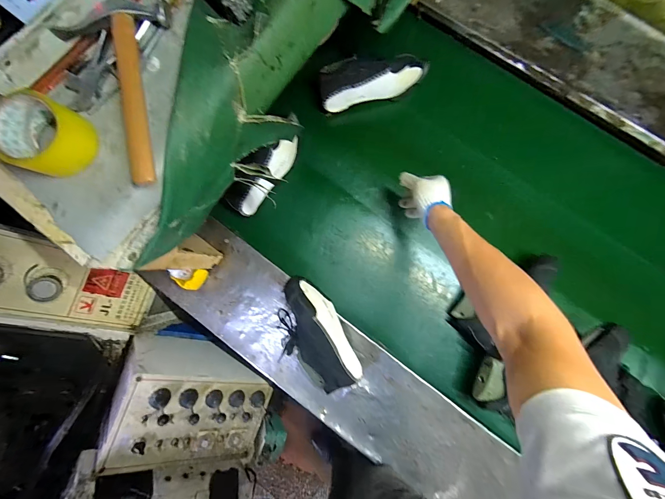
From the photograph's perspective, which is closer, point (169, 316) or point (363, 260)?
point (363, 260)

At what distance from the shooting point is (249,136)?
445 millimetres

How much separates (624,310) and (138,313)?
52.08 inches

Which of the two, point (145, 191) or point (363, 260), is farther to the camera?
point (363, 260)

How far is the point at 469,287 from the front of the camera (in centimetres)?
42.7

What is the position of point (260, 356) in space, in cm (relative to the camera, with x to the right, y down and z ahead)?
(-17.8, 26.4, 69.4)

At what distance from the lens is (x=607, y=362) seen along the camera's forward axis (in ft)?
1.884

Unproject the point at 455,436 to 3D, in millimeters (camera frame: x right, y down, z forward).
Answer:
(275, 419, 628)

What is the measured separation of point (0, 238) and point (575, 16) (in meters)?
1.442

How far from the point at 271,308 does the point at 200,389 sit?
0.254m

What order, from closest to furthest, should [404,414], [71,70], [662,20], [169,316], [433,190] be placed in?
[71,70], [433,190], [404,414], [169,316], [662,20]

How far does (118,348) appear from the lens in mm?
736

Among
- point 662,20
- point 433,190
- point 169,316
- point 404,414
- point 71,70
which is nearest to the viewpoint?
point 71,70

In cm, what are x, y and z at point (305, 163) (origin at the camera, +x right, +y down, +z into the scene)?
(-7.2, -22.9, 74.9)

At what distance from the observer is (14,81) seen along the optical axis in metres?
0.350

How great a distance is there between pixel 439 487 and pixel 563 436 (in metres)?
0.590

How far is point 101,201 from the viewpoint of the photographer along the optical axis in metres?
0.367

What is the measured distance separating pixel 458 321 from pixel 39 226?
80.7 cm

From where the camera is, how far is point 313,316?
590mm

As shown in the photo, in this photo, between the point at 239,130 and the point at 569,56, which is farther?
the point at 569,56

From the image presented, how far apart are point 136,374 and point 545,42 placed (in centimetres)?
124.7

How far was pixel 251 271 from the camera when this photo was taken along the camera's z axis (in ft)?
2.292

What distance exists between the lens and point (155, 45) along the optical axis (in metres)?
0.376
